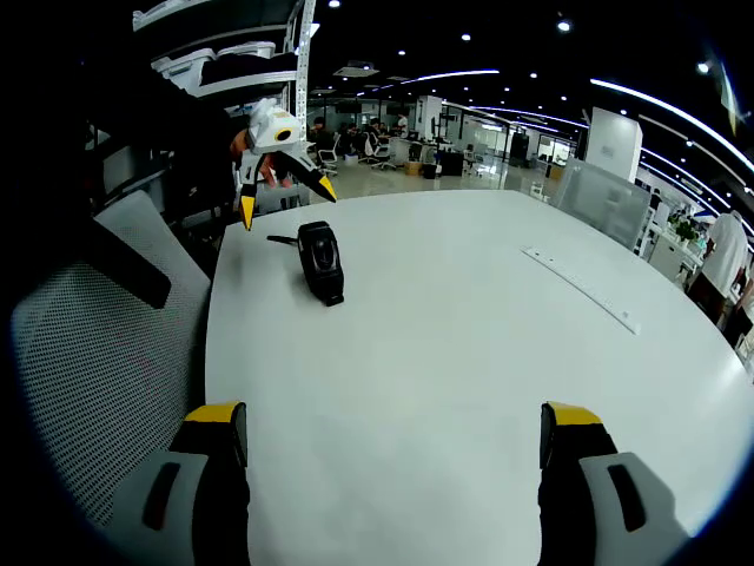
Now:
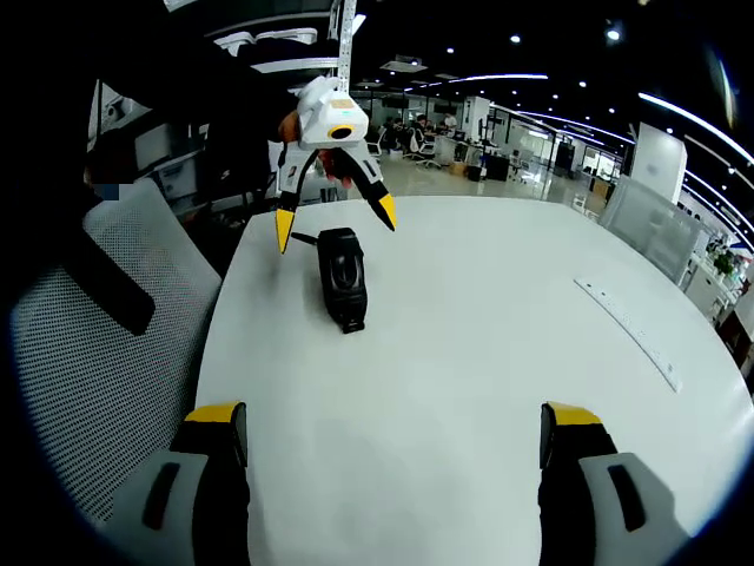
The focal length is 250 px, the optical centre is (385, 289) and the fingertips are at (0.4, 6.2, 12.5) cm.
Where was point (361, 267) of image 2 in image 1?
[336, 250]
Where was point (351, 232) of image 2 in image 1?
[325, 224]
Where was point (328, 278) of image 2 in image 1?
[310, 261]
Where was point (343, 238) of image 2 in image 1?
[319, 229]
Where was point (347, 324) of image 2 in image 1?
[329, 298]
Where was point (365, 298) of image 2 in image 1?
[342, 277]
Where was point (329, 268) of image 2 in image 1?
[311, 252]
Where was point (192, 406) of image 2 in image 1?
[196, 403]
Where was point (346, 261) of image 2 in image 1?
[325, 244]
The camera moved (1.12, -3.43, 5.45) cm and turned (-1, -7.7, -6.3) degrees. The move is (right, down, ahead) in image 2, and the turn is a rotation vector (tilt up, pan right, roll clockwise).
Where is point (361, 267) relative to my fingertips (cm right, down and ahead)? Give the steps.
Same point in image 1: (336, 250)
Lens distortion: small
With the camera's turn undone = (336, 250) rotated by (1, 7.7, 6.3) degrees = (375, 243)
Disparity in y = 243 - 267 = -24 px
Pixels from centre = 243 - 289 = -46 px
Depth = (focal length * move down - pixels from centre * move ahead) / disparity = (250 * (-3.43) - (-46) * 5.45) / (-24) = (-857.5 - (-250.7)) / (-24) = -606.8 / (-24) = 25.3 cm
Right of the camera = (x - centre x) * depth / focal length = (361 - 385) * 25.3 / 250 = -2.4 cm
Down from the camera = (y - centre y) * depth / focal length = (267 - 289) * 25.3 / 250 = -2.2 cm
From the fingertips = (right, down, depth) - fingertips = (-2.4, -2.2, 25.3) - (0.4, 6.2, 12.5) = (-2.8, -8.4, 12.8) cm
If I closed now, would that point be between the fingertips? no
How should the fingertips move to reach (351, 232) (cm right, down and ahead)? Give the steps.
Same point in image 1: (325, 224)
Lens distortion: too large to triangulate
Estimated depth ≈ 26.2 cm
Right of the camera = (x - centre x) * depth / focal length = (351 - 385) * 26.2 / 250 = -3.6 cm
Down from the camera = (y - centre y) * depth / focal length = (232 - 289) * 26.2 / 250 = -6.0 cm
From the fingertips = (right, down, depth) - fingertips = (-3.6, -6.0, 26.2) - (0.4, 6.2, 12.5) = (-4.0, -12.2, 13.7) cm
If I closed now, would that point be between the fingertips? no
